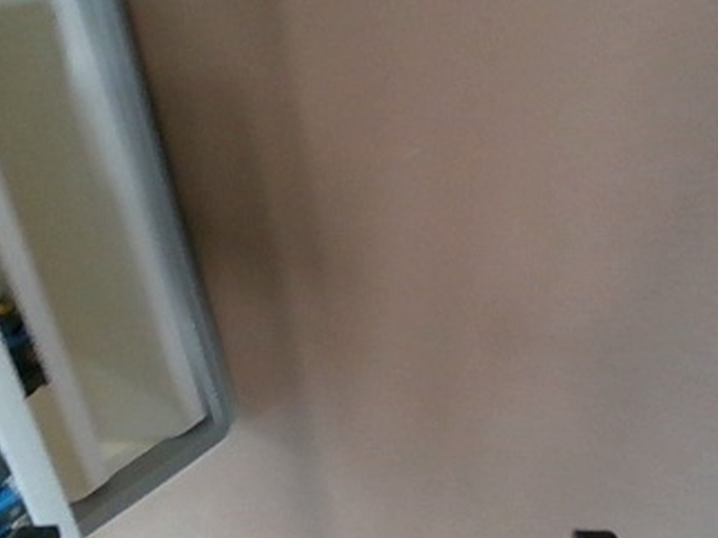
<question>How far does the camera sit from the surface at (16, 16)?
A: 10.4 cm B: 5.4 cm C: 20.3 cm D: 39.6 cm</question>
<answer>D: 39.6 cm</answer>
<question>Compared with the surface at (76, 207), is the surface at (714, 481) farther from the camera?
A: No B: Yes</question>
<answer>A: No</answer>
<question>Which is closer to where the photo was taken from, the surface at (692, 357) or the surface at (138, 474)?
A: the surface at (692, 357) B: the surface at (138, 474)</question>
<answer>A: the surface at (692, 357)</answer>
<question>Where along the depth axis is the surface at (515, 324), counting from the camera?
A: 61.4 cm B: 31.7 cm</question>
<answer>B: 31.7 cm</answer>
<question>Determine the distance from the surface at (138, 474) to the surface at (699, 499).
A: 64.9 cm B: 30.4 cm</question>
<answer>B: 30.4 cm</answer>
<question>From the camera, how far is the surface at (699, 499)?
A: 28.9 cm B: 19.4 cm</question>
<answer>A: 28.9 cm</answer>
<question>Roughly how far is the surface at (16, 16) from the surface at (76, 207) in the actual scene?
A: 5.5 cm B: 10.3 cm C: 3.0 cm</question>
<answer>B: 10.3 cm</answer>
